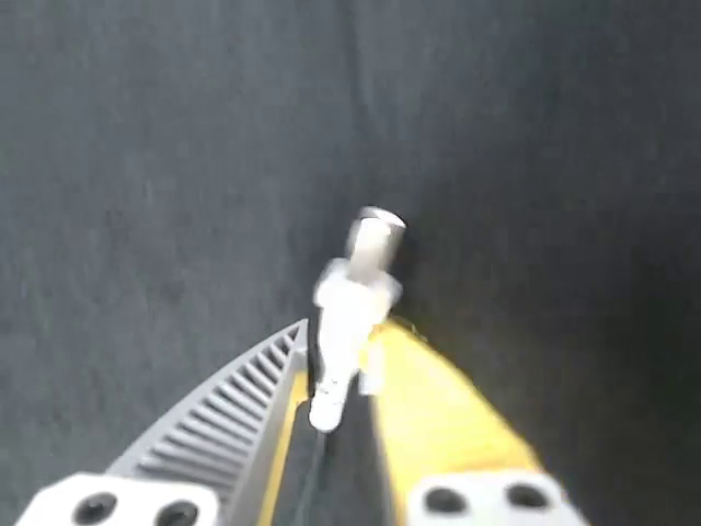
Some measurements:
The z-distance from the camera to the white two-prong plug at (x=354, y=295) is 105 mm.
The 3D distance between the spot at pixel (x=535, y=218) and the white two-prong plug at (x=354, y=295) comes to 42 mm.
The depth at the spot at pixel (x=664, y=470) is 124 mm.
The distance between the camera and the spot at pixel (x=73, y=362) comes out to 127 mm.
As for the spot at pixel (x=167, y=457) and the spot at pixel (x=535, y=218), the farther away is the spot at pixel (x=535, y=218).
